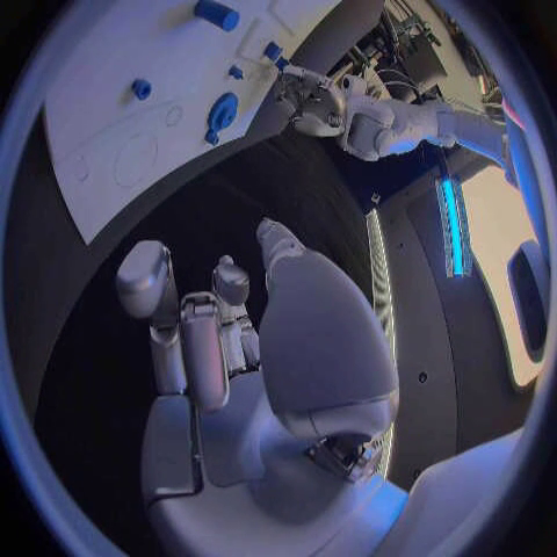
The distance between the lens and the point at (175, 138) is 160 millimetres.
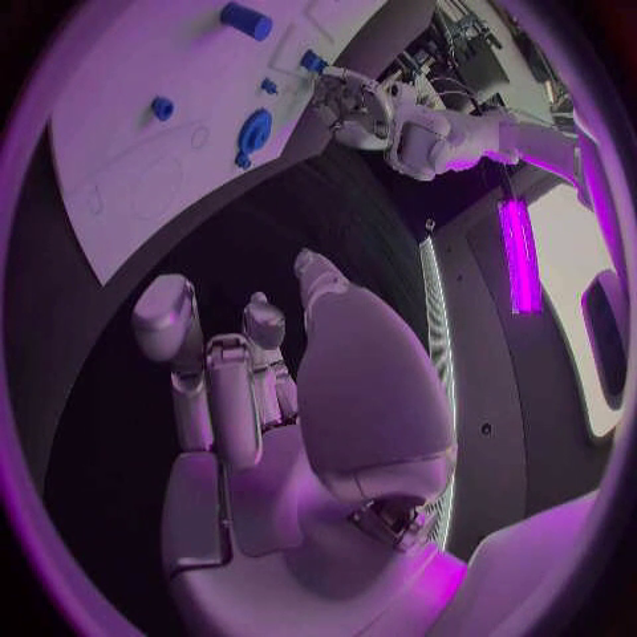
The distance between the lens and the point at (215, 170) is 199 millimetres.
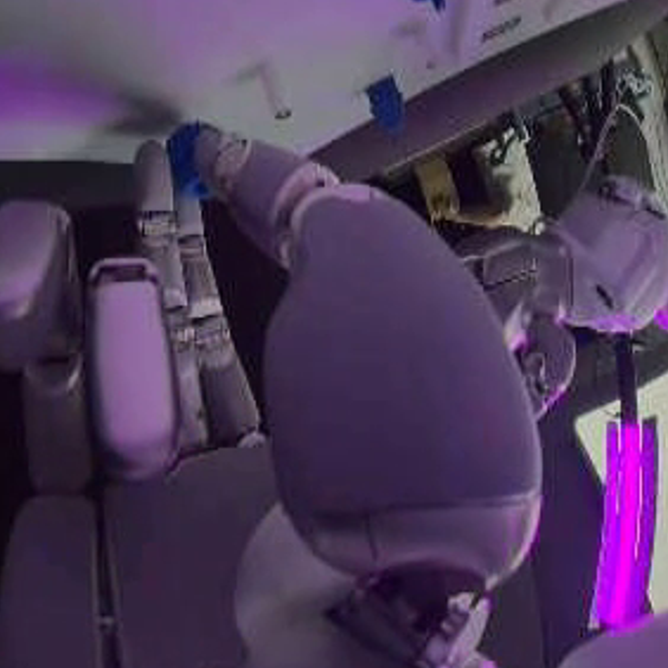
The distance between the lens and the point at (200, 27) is 70 millimetres.
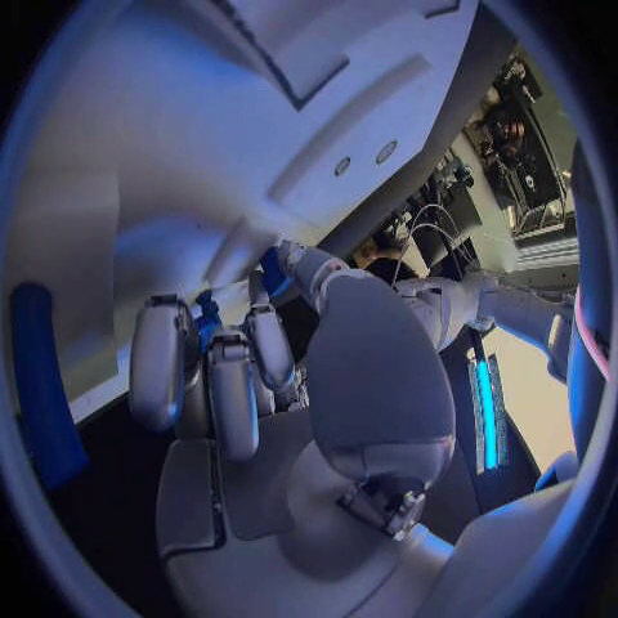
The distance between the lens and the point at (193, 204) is 59 millimetres.
